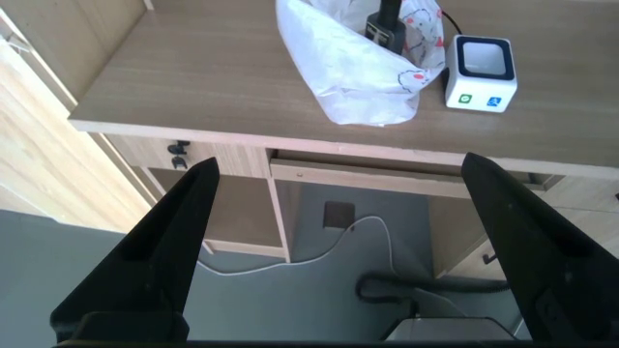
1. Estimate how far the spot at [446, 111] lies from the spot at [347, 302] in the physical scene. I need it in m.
Roughly 0.719 m.
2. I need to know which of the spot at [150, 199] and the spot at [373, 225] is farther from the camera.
The more distant is the spot at [373, 225].
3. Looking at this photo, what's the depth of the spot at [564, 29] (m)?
Around 0.674 m.
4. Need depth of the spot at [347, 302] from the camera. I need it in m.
I'd say 1.034 m.
